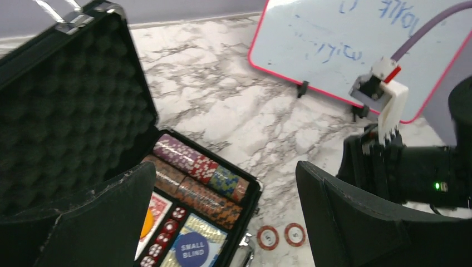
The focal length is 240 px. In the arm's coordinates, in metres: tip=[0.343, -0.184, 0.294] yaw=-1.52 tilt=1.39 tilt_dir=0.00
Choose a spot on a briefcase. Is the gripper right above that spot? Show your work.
Briefcase: pixel (80, 133)
Where the gripper would land: (188, 227)
Error right in the picture ≈ -0.139 m
Error up in the picture ≈ 0.081 m
Picture right, in the arm's axes = (cos(yaw), sin(yaw)) = (cos(-1.52), sin(-1.52)) = (0.051, -0.999)
Picture up, in the arm's axes = (-sin(yaw), cos(yaw)) = (0.999, 0.051)
Move = error right × picture right + error up × picture up = -0.139 × (0.051, -0.999) + 0.081 × (0.999, 0.051) = (0.074, 0.143) m
Goal = tip + move = (0.343, -0.184) + (0.074, 0.143) = (0.417, -0.041) m
Distance to move = √(0.074² + 0.143²) = 0.161 m
Lined up (within 0.02 m)? 0.161 ≥ 0.02, so no
